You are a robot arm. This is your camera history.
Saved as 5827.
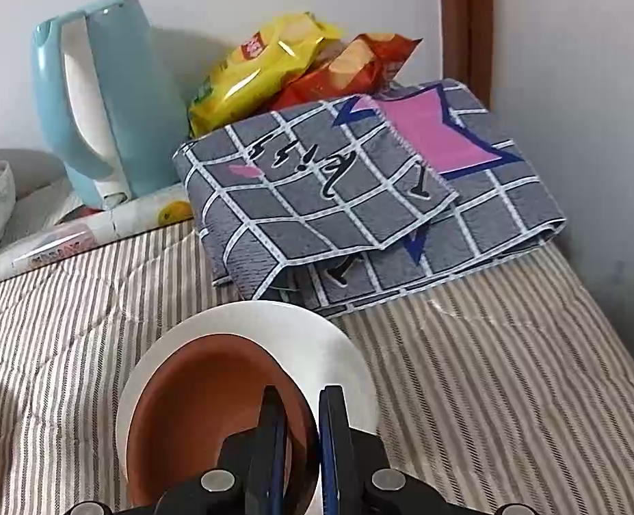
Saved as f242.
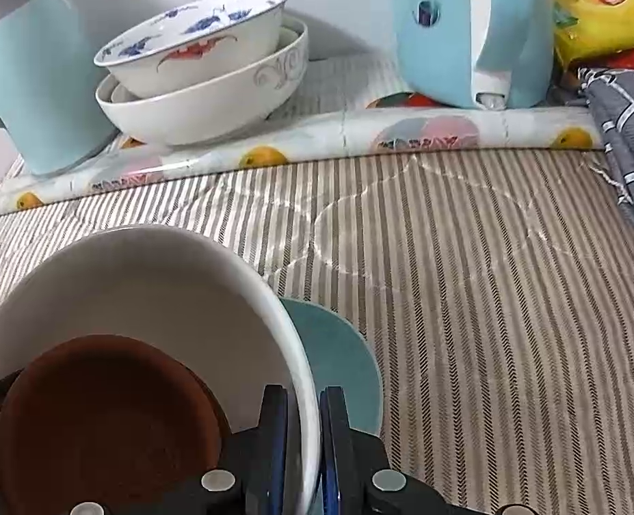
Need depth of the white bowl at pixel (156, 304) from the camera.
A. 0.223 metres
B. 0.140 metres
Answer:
B
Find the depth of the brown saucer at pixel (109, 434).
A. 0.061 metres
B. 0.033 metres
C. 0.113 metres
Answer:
C
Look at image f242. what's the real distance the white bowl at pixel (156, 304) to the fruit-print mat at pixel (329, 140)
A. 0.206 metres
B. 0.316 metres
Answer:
A
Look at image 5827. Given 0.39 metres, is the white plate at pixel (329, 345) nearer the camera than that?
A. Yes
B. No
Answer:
A
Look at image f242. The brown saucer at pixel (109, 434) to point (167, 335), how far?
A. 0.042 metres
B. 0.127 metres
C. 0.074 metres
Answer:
A
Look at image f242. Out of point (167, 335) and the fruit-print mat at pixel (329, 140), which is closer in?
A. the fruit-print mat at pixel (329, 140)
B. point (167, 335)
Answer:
B
